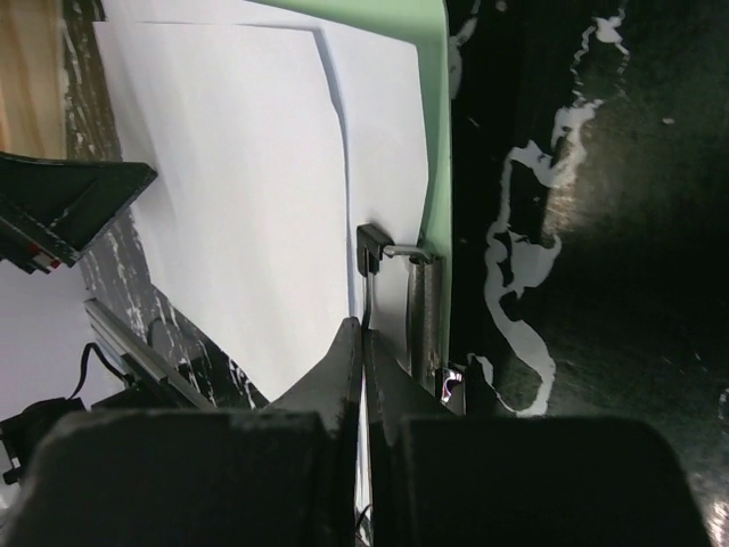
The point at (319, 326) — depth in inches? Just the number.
8.3
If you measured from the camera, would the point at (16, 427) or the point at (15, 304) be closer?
point at (16, 427)
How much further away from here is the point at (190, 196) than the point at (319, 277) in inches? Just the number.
3.3
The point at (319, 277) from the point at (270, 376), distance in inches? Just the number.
4.4
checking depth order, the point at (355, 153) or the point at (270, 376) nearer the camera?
point at (355, 153)
